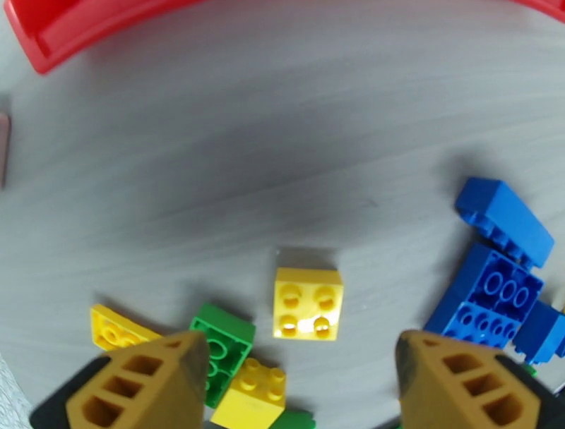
Prompt: State how much farther from the camera the spot at pixel (128, 285) is than the spot at pixel (489, 312).
Response: roughly 0.9 in

Prompt: In three-dimensional space, how far apart are the spot at pixel (424, 395) and the spot at pixel (128, 176)?
Response: roughly 6.6 in

Prompt: From where this photo was taken, how far away is the spot at pixel (128, 176)?
Response: roughly 5.7 in

Prompt: Distance, the spot at pixel (128, 285) to the spot at pixel (536, 292)?
Response: roughly 10.1 in

